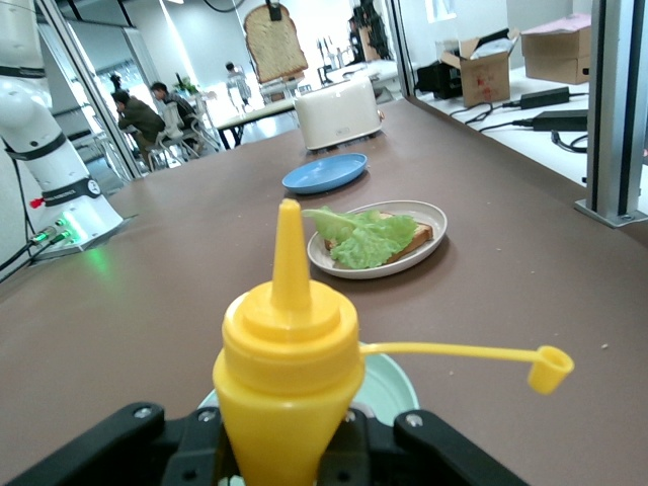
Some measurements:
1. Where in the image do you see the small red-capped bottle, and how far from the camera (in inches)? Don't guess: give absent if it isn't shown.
absent
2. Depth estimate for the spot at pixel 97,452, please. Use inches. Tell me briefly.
Seen from the camera, the spot at pixel 97,452 lies at a depth of 3.6in.
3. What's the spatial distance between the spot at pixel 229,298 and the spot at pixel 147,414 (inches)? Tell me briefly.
Between the spot at pixel 229,298 and the spot at pixel 147,414, the distance is 18.1in.
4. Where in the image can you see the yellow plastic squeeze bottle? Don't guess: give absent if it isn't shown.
289,348
